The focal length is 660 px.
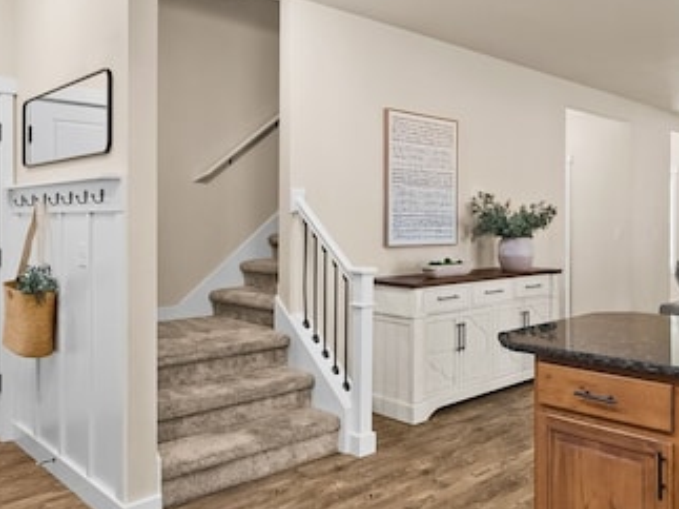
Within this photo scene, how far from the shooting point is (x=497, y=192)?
17.7ft

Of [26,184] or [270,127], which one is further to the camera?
[270,127]

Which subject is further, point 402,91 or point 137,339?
point 402,91

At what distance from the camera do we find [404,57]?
4.72 metres

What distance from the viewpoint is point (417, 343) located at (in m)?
4.19

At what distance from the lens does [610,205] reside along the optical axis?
7418mm

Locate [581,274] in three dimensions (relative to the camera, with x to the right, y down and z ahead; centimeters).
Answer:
(280, 23, 735)

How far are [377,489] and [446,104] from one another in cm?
295

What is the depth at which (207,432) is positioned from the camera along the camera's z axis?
3.56m

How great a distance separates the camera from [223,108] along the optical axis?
5.09 meters

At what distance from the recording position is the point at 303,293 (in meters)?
4.11

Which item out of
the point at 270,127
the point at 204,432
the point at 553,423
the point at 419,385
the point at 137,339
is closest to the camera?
the point at 553,423

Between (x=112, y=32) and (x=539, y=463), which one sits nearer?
(x=539, y=463)

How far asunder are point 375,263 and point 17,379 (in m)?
2.21

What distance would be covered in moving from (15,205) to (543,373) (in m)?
3.23

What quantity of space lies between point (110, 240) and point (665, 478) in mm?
2398

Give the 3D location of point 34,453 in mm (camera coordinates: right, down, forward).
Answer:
(-1608, 1065, 3903)

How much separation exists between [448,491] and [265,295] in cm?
193

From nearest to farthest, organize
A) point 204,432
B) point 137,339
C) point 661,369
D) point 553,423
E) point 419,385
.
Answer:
point 661,369 < point 553,423 < point 137,339 < point 204,432 < point 419,385

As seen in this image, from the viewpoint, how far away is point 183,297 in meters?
4.90

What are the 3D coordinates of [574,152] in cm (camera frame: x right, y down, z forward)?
(286, -124, 766)

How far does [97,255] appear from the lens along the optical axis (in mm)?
3180

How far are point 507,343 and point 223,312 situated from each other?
119 inches
